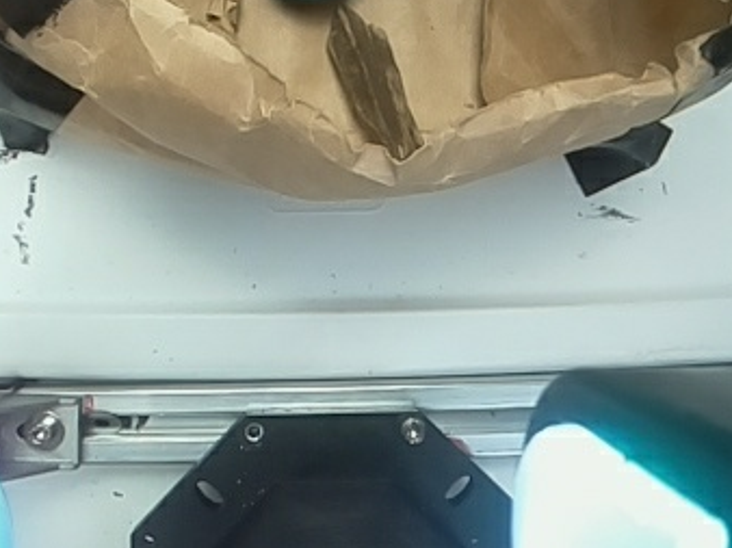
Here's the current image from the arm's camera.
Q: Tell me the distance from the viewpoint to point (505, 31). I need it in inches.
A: about 11.5 in
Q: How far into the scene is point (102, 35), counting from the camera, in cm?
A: about 16.3 cm
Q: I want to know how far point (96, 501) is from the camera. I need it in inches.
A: about 11.2 in
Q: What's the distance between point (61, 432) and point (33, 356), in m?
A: about 0.036 m
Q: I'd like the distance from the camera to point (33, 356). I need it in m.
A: about 0.277 m
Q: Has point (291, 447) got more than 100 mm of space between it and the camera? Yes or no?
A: yes
